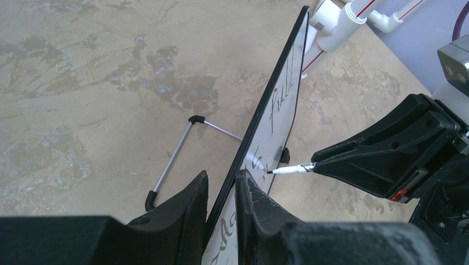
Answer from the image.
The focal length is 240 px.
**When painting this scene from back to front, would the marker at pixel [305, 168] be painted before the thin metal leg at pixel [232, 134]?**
no

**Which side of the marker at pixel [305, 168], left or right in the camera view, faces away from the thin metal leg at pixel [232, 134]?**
right

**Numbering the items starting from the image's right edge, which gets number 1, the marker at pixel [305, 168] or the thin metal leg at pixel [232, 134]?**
the marker

